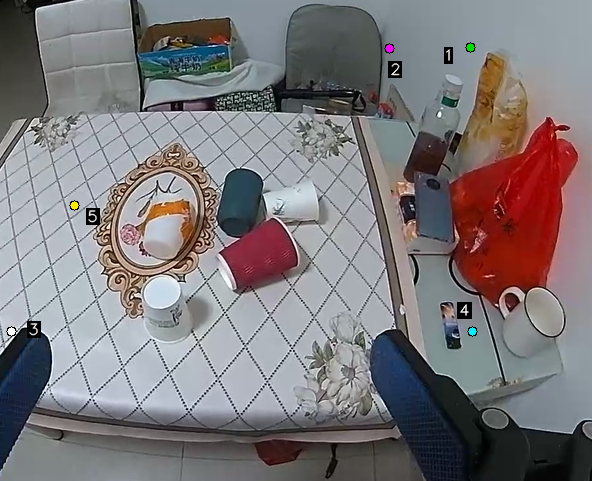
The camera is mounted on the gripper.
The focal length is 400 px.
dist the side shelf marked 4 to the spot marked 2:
124 cm.
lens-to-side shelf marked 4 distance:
71 cm.
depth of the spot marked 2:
150 cm.
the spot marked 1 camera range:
100 cm.
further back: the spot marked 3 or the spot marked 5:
The spot marked 5.
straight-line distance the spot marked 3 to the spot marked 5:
31 cm.
